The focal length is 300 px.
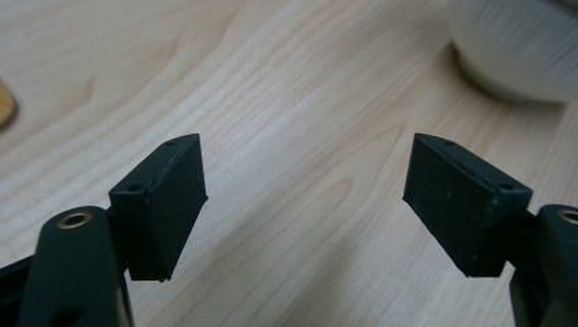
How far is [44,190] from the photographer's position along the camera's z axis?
122mm

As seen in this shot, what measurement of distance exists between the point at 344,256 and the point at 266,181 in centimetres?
4.7

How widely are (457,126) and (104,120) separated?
0.611 ft

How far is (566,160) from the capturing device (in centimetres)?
16.3

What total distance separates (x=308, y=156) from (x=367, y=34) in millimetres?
110

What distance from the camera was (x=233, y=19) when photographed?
0.192 metres

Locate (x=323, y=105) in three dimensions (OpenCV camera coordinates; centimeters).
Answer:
(1.9, -3.2, 16.3)

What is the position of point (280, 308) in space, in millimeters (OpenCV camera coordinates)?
(-3, 54, 109)

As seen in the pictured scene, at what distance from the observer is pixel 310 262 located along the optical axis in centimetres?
11.9

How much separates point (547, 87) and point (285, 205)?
139 mm

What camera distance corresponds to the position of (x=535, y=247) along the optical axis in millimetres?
65

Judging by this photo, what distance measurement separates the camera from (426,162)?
3.68 inches

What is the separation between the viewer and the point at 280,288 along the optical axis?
4.45 inches

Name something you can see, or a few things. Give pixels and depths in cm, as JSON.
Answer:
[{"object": "bowl", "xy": [518, 48], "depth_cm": 13.5}]

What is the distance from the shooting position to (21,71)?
0.496ft

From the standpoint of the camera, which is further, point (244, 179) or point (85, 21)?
point (85, 21)

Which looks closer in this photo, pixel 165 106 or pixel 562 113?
pixel 165 106

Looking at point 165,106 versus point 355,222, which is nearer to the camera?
point 355,222
